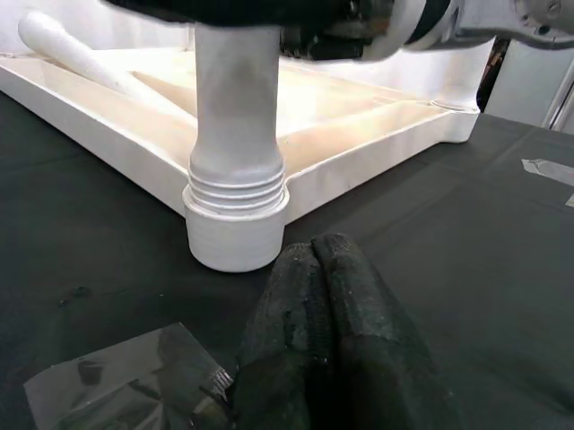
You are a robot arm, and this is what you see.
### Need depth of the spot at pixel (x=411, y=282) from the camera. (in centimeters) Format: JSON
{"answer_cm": 21.6}

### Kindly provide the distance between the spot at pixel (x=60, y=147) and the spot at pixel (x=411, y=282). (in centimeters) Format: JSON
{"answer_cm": 30.3}

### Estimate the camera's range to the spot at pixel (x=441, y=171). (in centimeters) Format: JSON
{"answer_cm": 37.0}

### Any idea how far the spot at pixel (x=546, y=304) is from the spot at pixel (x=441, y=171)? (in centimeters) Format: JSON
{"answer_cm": 18.7}

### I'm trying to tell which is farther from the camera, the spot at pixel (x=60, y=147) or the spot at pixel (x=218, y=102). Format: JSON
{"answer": "spot at pixel (x=60, y=147)"}

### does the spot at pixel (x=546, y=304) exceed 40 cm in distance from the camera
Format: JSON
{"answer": false}

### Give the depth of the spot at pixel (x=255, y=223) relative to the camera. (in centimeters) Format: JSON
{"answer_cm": 18.3}

